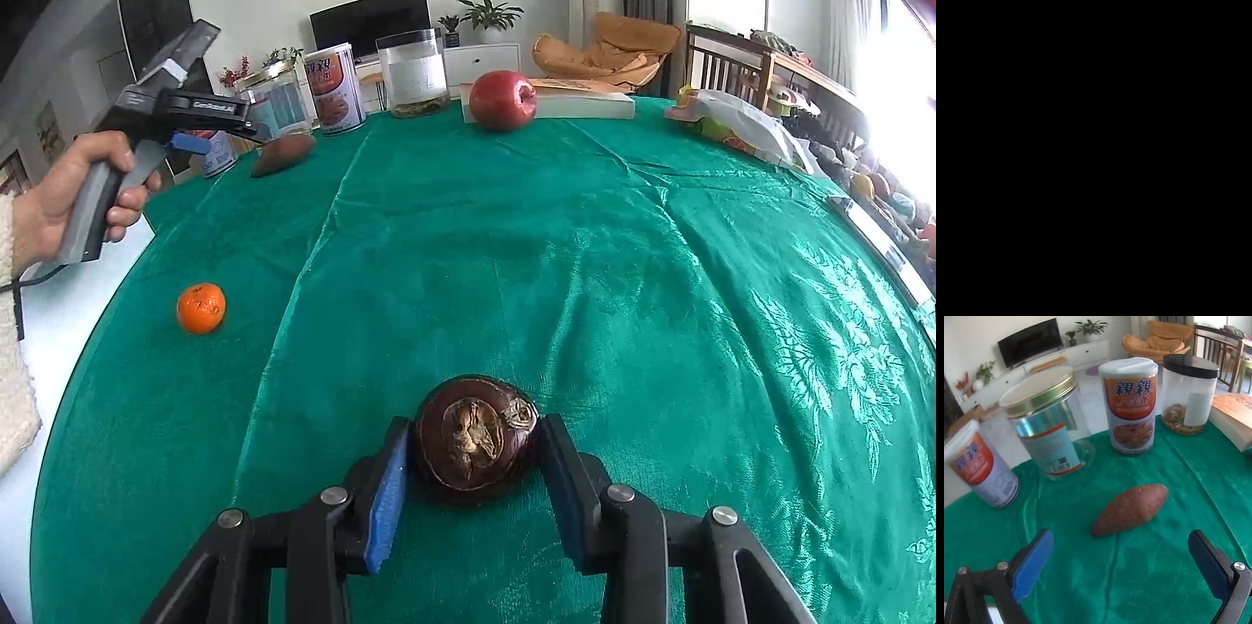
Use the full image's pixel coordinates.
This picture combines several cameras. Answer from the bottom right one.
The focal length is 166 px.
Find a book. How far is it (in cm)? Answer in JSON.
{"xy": [1245, 419], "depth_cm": 21.2}
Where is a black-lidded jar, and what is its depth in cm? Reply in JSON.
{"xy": [1188, 394], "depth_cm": 19.4}
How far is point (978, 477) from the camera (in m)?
0.143
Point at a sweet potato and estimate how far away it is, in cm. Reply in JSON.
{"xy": [1130, 510], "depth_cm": 15.1}
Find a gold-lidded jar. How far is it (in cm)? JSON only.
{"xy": [1047, 424], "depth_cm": 14.6}
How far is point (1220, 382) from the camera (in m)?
1.479
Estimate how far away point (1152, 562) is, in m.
0.151
